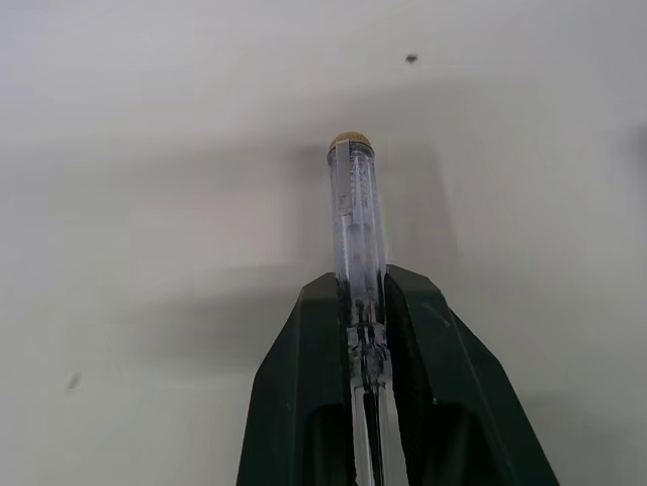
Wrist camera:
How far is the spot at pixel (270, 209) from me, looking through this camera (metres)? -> 0.121 m
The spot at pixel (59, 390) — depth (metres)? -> 0.103 m
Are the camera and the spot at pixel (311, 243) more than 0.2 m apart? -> nope
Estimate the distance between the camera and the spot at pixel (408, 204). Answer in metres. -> 0.117 m
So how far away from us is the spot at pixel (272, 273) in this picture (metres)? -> 0.109 m
